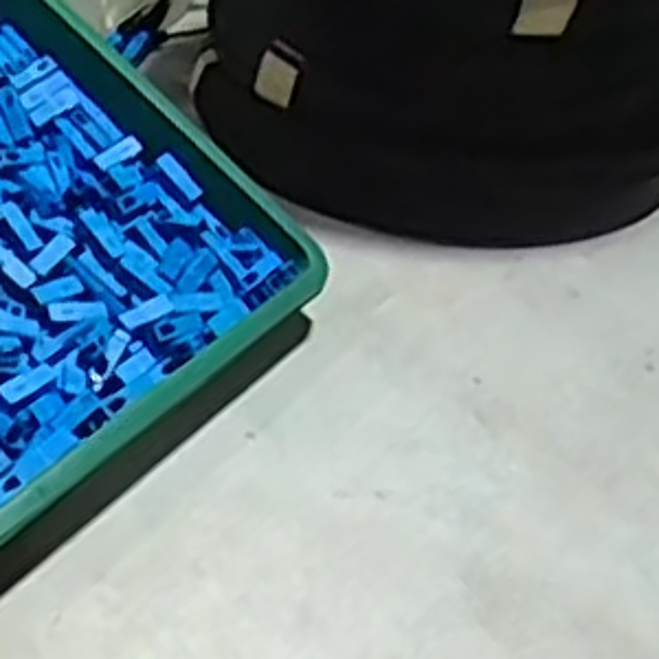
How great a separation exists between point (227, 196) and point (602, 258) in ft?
0.670

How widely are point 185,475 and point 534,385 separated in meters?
0.164

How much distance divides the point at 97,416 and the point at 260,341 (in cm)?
10.5

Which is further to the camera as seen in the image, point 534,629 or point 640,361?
point 640,361

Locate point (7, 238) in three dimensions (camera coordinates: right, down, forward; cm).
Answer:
(-13.1, -3.7, 50.8)

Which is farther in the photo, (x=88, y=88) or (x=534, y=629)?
(x=88, y=88)

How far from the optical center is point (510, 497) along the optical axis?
0.496m

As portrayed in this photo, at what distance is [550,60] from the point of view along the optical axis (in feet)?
1.988

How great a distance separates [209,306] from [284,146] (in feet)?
0.520

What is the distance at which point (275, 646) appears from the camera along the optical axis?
42.2 centimetres

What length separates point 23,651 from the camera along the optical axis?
403 millimetres

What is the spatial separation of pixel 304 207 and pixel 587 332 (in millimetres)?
163

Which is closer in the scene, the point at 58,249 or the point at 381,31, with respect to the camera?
the point at 58,249

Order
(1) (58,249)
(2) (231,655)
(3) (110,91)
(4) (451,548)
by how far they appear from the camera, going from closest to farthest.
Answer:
(2) (231,655)
(4) (451,548)
(1) (58,249)
(3) (110,91)

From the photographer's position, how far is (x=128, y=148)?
22.44 inches

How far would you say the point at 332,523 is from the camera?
1.549 feet

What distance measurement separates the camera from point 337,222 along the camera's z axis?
654 mm

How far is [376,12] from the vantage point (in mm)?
595

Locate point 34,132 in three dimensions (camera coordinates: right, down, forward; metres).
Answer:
(-0.131, -0.087, 0.552)

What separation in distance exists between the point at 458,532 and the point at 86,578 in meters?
0.138

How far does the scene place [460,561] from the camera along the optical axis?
462 millimetres

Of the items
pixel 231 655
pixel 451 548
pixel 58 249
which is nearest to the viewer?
pixel 231 655

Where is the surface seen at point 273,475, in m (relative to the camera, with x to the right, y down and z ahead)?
(-0.022, 0.056, 0.491)
